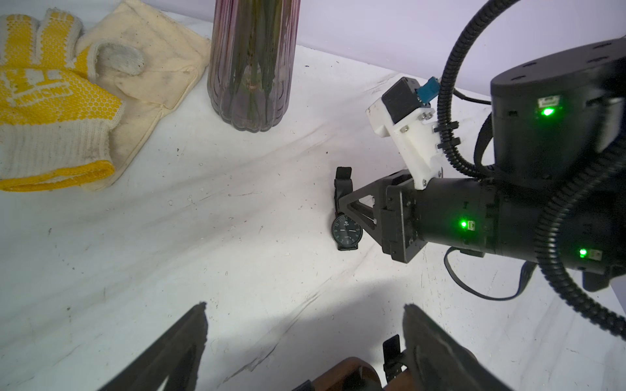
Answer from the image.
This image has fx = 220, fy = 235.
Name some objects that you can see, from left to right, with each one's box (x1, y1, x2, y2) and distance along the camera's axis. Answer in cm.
1. beige cloth: [77, 0, 210, 191], 29.2 cm
2. pink glass vase: [207, 0, 300, 132], 23.8 cm

